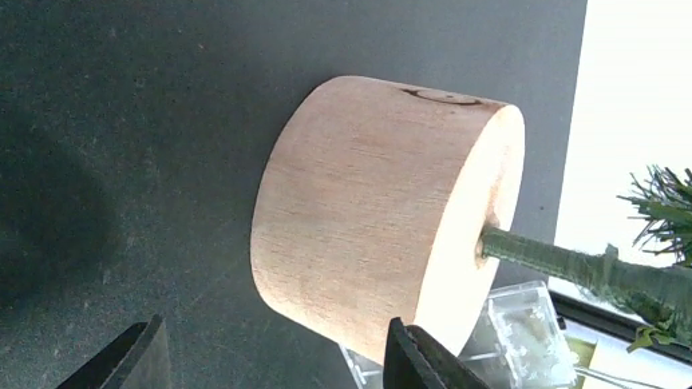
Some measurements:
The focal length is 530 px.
Which side of the trunk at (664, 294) needs a block so the wooden disc can't slide sideways into it, right or left, from the camera's view?
Answer: Left
From the camera's view, to catch the wooden disc before it topples sideways into the trunk, put the support on its right or left side?
Answer: Right
